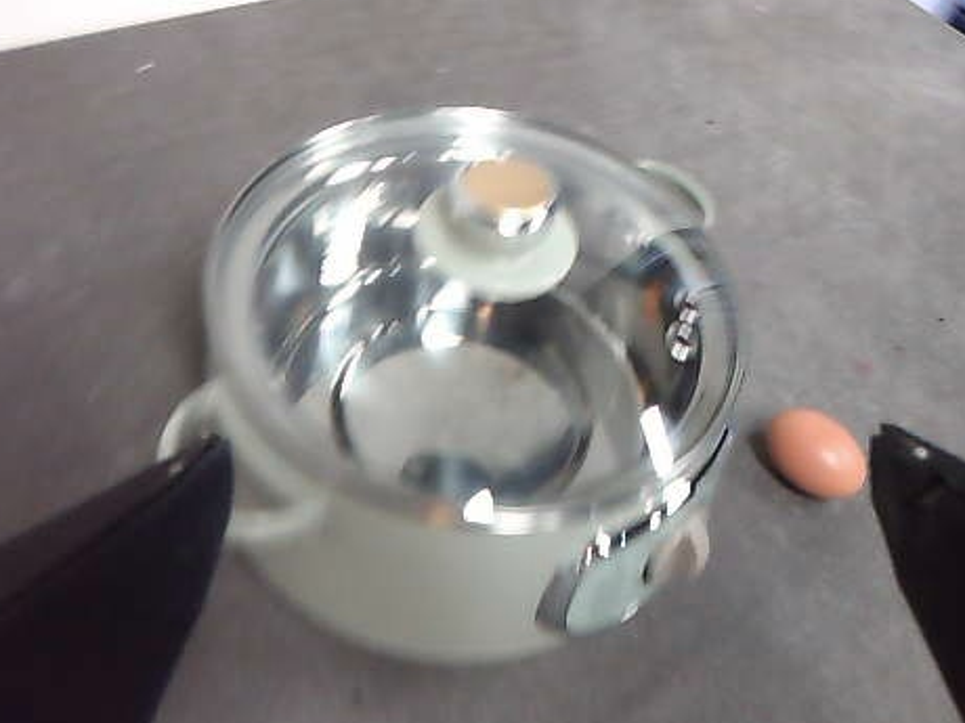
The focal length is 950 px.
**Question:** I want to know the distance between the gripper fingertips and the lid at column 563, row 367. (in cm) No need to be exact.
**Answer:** 41 cm

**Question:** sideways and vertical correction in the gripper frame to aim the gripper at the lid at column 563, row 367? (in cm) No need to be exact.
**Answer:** Right by 1 cm / down by 17 cm

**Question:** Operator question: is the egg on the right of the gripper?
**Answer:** Yes

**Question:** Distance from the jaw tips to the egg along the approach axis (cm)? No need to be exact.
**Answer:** 35 cm

